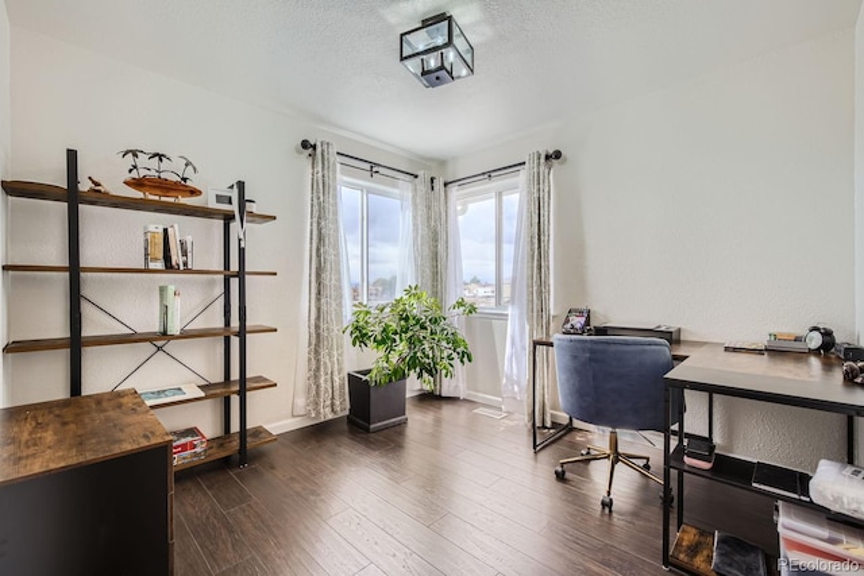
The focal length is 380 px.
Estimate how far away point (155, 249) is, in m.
2.117
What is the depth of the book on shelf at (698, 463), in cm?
156.6
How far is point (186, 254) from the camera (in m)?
2.258
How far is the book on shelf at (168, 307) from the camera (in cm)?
217.2
